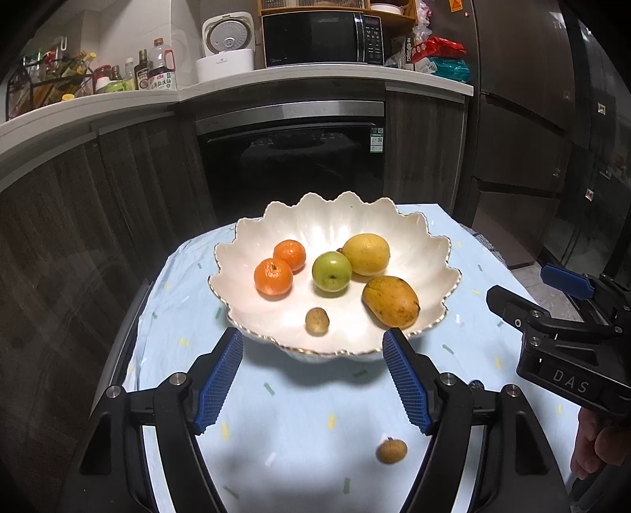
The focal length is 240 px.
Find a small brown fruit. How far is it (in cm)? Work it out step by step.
Position in the image: (316, 321)
Edges: (305, 322), (329, 322)
Apparent span = 329 − 305 = 24 px
True span ≈ 2.4 cm
Distance from the camera = focal length × true span / apparent span = 240 × 2.4 / 24 = 24.0 cm
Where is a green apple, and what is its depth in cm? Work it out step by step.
Position in the image: (331, 271)
Edges: (332, 251), (332, 293)
Apparent span = 293 − 251 = 42 px
True span ≈ 4.9 cm
Distance from the camera = focal length × true span / apparent span = 240 × 4.9 / 42 = 28.0 cm
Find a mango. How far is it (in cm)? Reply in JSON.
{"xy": [391, 302], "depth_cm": 23.3}
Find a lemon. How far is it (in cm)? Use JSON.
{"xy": [366, 253], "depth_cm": 28.5}
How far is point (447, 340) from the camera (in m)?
0.235
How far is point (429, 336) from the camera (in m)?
0.244
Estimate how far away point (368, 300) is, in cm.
26.1
